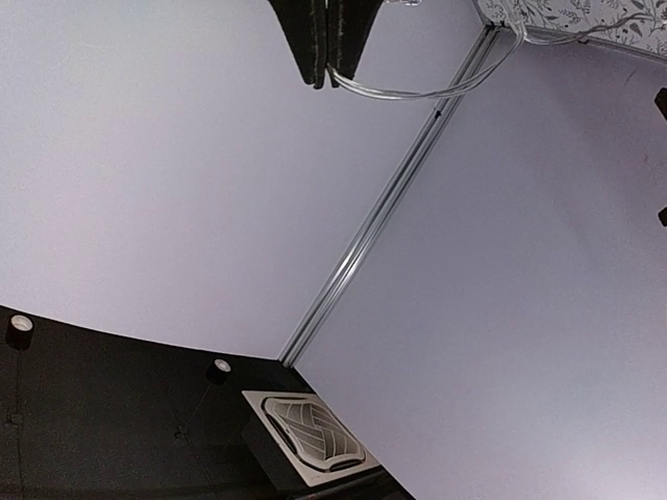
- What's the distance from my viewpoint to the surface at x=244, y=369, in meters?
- 3.30 m.
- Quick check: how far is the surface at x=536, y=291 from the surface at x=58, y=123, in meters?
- 0.74 m.
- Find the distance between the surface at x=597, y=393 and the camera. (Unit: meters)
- 0.41 m.
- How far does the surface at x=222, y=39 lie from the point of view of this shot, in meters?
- 0.41 m.
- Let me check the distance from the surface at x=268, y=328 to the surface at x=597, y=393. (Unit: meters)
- 0.63 m.
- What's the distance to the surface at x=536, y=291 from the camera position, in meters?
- 0.53 m.
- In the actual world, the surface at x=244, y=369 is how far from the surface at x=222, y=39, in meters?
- 3.30 m.
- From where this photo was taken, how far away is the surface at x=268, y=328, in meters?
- 0.72 m.
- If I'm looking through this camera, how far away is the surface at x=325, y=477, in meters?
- 2.07 m.
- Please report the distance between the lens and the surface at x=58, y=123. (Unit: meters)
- 0.33 m.
